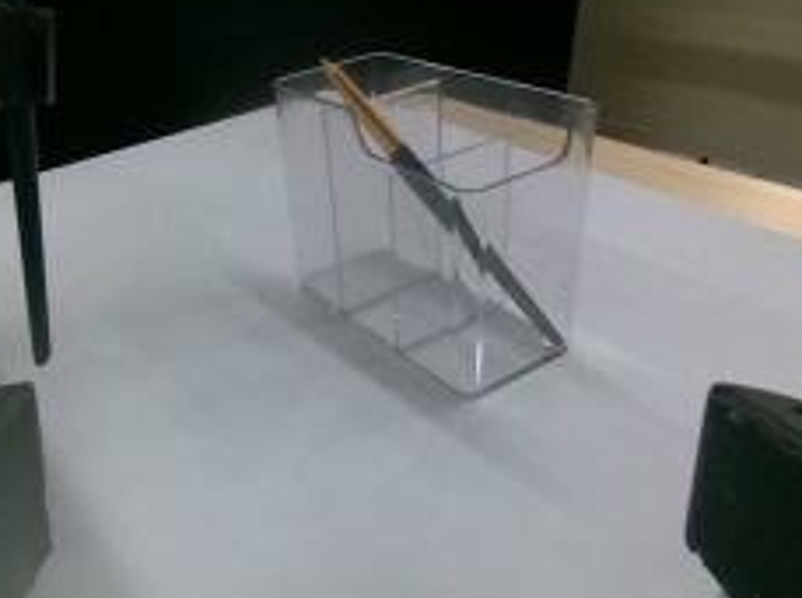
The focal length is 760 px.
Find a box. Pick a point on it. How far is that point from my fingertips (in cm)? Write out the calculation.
Where the fingertips would meet: at (360, 414), depth ≈ 11.2 cm
Box: at (439, 239), depth ≈ 26.3 cm
Forward = object depth - fingertip depth = 26.3 - 11.2 = 15.1 cm
Right of the fingertips ≈ 3.9 cm
Down from the fingertips ≈ -5.1 cm
Distance = sqrt(forward^2 + right^2 + down^2) = sqrt(15.1^2 + 3.9^2 + (-5.1)^2) = 16.4 cm
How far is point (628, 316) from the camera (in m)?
0.325
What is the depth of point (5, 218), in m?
0.499
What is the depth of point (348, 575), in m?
0.229
